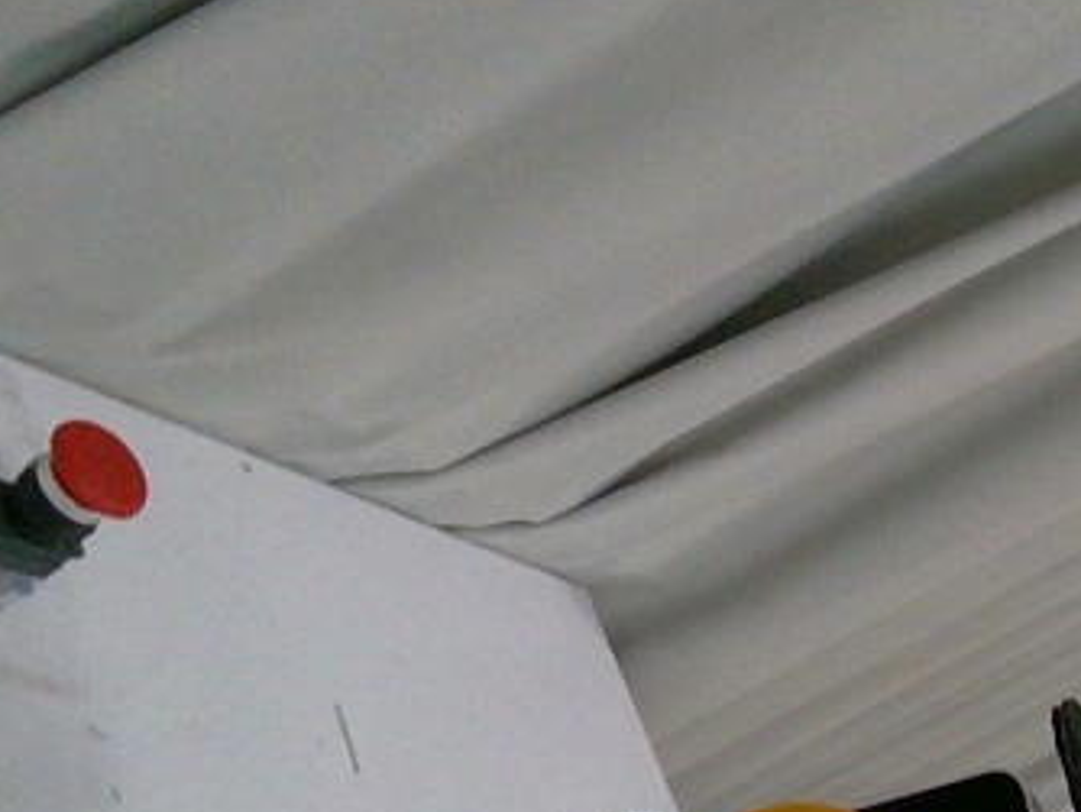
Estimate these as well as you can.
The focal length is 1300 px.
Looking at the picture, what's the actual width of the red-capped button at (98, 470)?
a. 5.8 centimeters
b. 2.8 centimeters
b
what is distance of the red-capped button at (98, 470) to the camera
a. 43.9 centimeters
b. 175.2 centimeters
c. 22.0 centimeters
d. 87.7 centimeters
a
